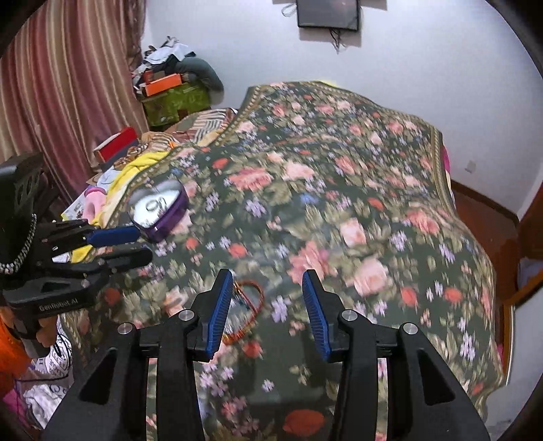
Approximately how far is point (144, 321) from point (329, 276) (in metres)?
0.210

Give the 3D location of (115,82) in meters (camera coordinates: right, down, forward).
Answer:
(-1.253, -1.189, 1.108)

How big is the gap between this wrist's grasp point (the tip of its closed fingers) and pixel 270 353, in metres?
0.081

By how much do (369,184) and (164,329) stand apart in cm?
41.0

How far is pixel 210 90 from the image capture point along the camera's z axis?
1533 mm

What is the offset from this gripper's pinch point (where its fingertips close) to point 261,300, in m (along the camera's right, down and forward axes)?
(-0.004, 0.042, 0.077)

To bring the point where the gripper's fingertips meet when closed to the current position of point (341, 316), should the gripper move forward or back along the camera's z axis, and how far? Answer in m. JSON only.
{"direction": "back", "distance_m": 0.057}

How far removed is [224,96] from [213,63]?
33.8 centimetres

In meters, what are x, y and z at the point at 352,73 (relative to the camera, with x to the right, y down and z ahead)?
(0.581, -0.997, 1.033)

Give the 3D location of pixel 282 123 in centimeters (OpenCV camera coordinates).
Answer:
(5.5, -31.4, 60.2)

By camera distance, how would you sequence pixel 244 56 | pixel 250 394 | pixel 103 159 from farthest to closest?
pixel 244 56
pixel 103 159
pixel 250 394

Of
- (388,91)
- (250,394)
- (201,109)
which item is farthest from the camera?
(201,109)

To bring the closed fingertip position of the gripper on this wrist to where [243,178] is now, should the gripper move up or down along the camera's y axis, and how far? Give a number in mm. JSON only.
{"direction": "up", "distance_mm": 105}

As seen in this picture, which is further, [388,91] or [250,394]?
[388,91]

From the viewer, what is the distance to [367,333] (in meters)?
0.061

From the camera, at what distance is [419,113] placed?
98.1 centimetres

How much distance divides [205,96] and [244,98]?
1165mm

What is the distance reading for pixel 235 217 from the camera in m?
0.274

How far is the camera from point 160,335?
0.062 m

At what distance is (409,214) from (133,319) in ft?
1.209

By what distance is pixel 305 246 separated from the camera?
0.242 m

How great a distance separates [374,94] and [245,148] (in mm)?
1248

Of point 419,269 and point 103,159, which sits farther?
point 103,159

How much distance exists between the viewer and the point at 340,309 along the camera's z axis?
0.078m

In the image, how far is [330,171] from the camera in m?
0.339

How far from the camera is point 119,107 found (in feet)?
4.100

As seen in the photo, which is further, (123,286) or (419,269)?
(123,286)
